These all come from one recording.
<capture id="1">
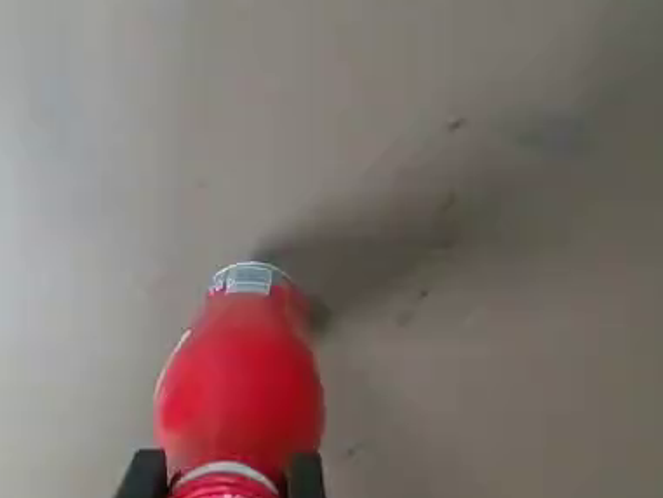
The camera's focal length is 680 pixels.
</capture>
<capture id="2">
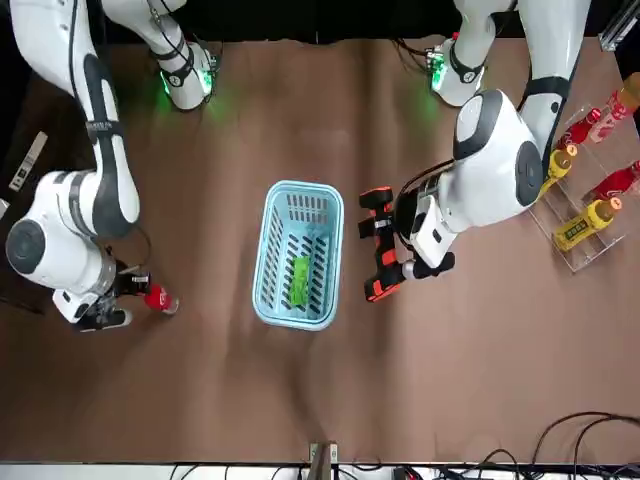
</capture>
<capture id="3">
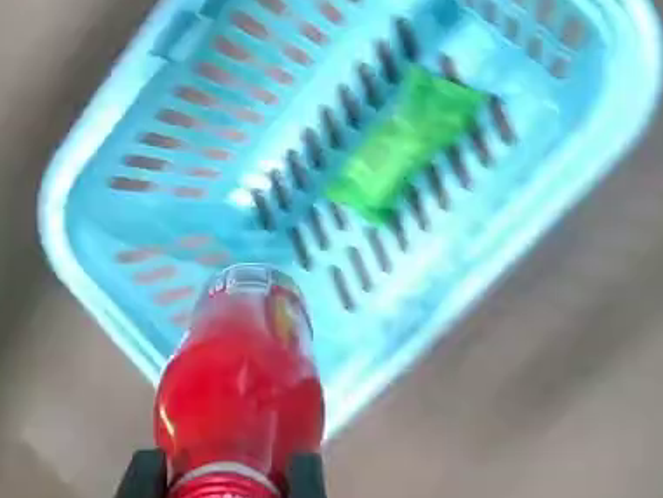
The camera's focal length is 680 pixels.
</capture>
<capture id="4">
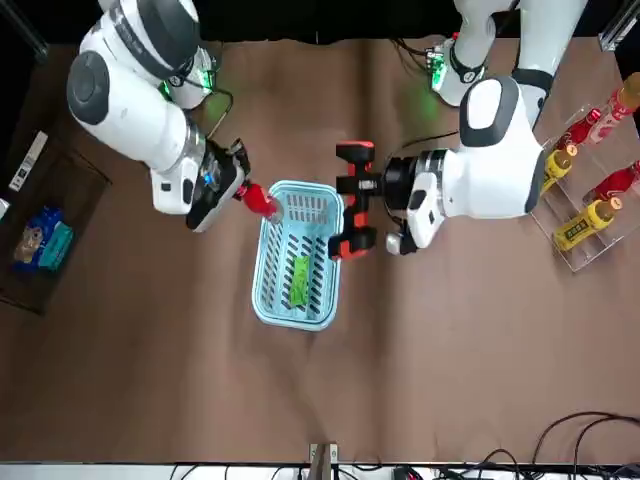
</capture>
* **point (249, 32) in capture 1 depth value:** 304mm
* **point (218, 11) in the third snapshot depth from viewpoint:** 391mm
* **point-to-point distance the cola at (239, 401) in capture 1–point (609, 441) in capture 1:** 252mm
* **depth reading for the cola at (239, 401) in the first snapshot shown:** 172mm
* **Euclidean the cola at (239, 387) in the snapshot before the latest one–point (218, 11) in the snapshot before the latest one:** 283mm
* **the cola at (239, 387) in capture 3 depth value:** 173mm
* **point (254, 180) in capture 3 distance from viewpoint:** 560mm
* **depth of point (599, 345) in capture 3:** 494mm
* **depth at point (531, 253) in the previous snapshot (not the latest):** 504mm
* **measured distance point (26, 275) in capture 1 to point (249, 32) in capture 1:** 160mm
